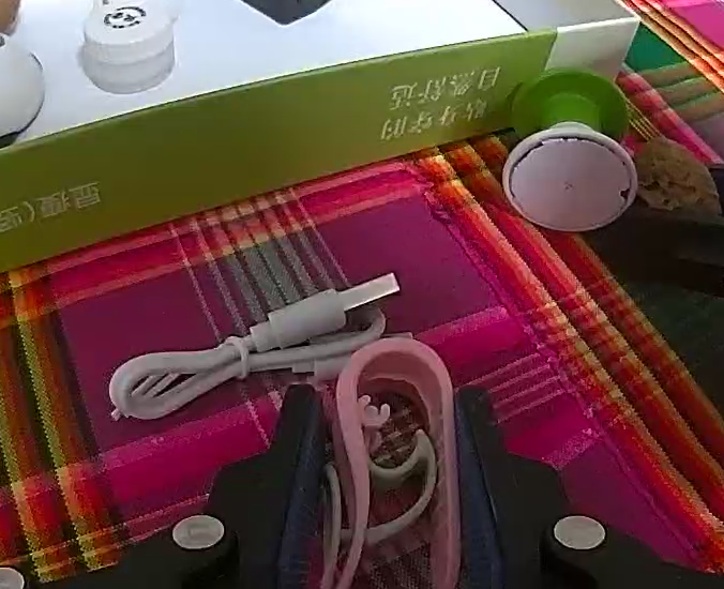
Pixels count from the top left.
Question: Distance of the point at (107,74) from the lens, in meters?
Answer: approximately 0.174 m

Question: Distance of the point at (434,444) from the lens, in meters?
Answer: approximately 0.122 m

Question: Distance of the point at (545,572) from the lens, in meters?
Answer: approximately 0.075 m

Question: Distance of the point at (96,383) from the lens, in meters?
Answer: approximately 0.130 m

